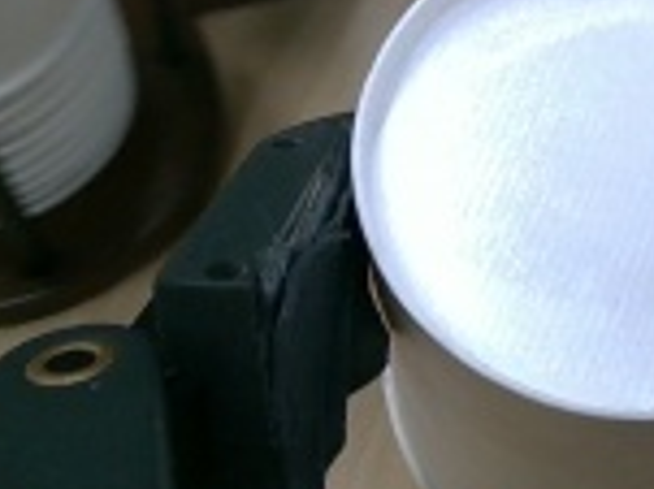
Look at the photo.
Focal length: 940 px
Prompt: Does the camera see point 521,6 from a shorter distance than point 88,71? Answer in JSON.
Response: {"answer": true}

Prompt: Is it point 32,292 or point 565,395 that's closer to the camera? Answer in JSON.
Response: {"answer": "point 565,395"}

Prompt: How far back from the lens is point 439,235 in millimetres? Answer in JSON.
Response: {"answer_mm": 88}

Prompt: What is the depth value of point 45,283 in millimetres? Answer in JSON.
Response: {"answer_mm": 230}

Prompt: Tell me the distance from the camera to point 223,131. (Unit: millimetres) Answer in JSON.
Response: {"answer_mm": 259}

Prompt: How far off is point 88,71 from point 32,292 in millimetres? Answer in JSON.
Response: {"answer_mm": 51}

Prompt: How far apart are point 565,395 and point 521,6 in real space, point to point in millimetres? Answer in JSON.
Response: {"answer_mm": 41}

